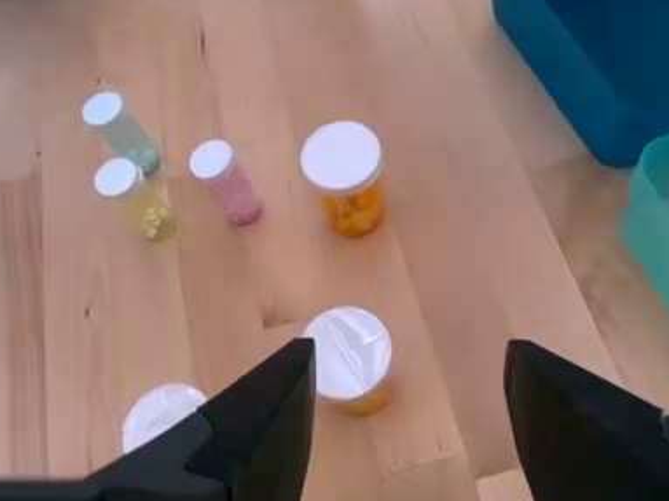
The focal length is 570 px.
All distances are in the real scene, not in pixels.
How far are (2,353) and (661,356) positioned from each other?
1.319ft

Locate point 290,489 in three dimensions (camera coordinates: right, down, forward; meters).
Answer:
(-0.006, 0.036, 0.084)

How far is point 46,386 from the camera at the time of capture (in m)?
0.358

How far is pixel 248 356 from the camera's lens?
13.56 inches

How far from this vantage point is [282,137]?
0.414 m

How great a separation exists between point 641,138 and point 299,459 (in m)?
0.308

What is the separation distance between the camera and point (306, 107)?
16.64 inches

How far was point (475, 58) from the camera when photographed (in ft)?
1.368

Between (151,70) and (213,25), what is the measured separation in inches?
2.50

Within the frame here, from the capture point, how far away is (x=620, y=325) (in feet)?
1.036

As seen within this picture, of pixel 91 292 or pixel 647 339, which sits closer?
pixel 647 339

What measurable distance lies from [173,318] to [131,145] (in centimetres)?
12.0

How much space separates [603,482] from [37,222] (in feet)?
1.402

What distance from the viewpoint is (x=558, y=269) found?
337 mm

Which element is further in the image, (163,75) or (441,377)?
(163,75)

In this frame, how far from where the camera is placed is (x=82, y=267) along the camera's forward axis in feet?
1.287

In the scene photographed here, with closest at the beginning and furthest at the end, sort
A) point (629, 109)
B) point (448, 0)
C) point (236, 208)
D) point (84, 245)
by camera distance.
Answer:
1. point (629, 109)
2. point (236, 208)
3. point (84, 245)
4. point (448, 0)

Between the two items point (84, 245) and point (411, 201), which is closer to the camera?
point (411, 201)

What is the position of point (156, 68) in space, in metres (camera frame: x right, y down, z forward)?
(-0.141, -0.144, 0.463)

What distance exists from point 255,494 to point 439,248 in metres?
0.302

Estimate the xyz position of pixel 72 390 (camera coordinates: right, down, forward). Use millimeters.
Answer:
(-161, 86, 354)

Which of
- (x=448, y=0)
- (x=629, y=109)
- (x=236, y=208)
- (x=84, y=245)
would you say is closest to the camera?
(x=629, y=109)

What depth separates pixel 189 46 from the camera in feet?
1.536
